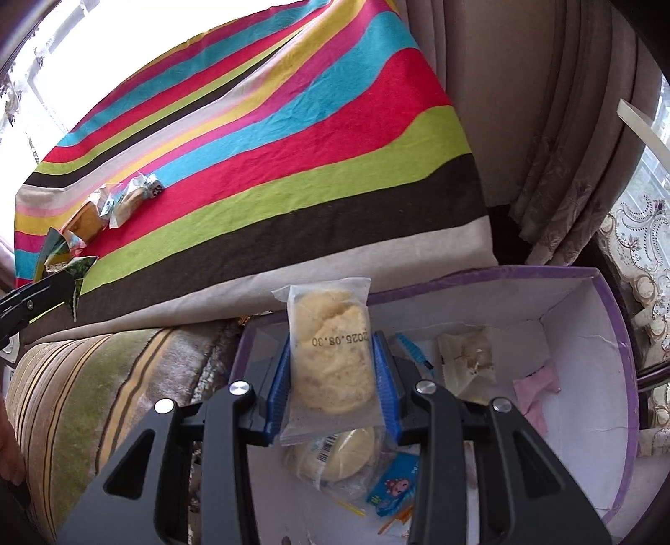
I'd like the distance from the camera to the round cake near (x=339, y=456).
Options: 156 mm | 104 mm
156 mm
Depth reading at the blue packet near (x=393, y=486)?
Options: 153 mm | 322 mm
153 mm
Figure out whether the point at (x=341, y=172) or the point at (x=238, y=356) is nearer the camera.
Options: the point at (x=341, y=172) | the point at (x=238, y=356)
the point at (x=238, y=356)
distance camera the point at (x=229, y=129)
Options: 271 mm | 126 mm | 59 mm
271 mm
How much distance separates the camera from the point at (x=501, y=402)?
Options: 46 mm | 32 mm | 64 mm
64 mm
